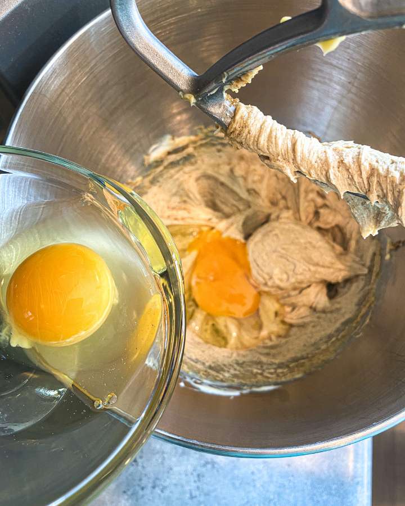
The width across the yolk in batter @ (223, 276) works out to 0.03 m.
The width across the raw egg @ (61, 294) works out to 0.04 m.
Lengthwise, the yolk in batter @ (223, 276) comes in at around 0.05 m.
